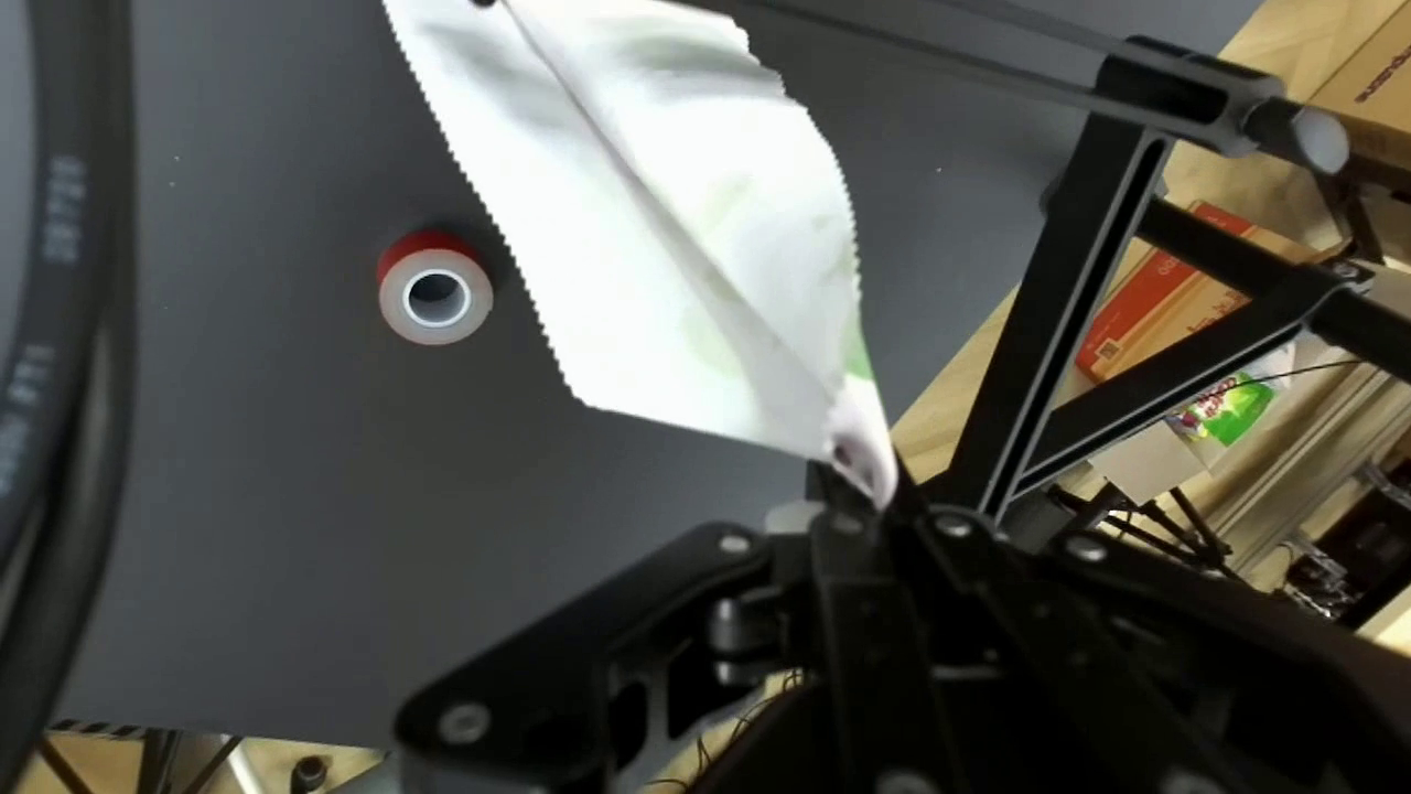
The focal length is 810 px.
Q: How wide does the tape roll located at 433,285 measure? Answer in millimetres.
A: 51 mm, roughly.
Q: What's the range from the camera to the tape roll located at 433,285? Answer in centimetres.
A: Approximately 40.2 cm.
